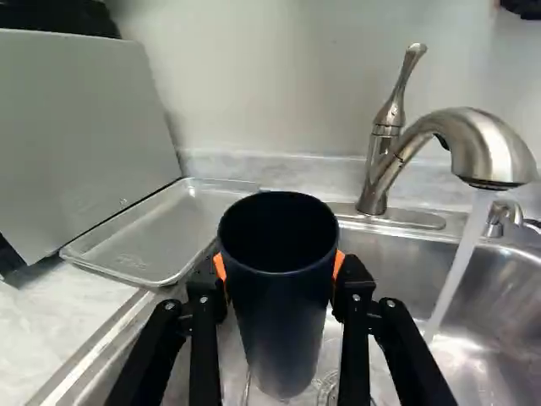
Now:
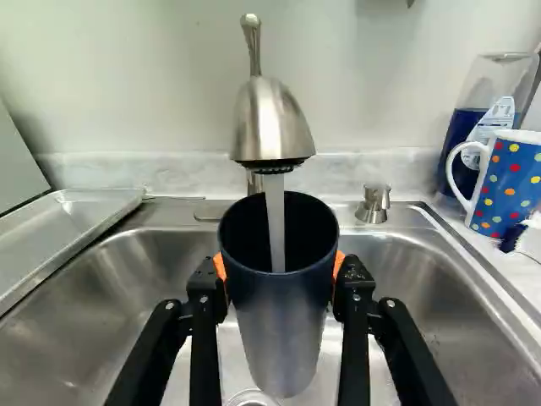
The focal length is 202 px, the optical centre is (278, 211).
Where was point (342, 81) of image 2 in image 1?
[468, 94]
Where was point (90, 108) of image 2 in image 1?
[222, 112]
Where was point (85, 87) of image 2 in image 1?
[223, 94]
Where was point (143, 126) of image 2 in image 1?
[263, 129]
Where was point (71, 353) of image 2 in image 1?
hidden
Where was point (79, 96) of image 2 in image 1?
[215, 101]
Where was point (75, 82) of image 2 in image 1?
[215, 90]
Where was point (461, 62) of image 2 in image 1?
out of view
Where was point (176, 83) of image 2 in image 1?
[301, 93]
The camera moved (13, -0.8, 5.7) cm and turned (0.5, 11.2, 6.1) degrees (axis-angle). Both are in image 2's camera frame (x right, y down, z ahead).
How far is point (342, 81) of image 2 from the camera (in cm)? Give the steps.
Match in image 1: (468, 94)
Lens distortion: too large to triangulate
Depth: about 35.2 cm
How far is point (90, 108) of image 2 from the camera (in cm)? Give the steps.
Match in image 1: (222, 112)
Lens distortion: too large to triangulate
Depth: about 40.3 cm
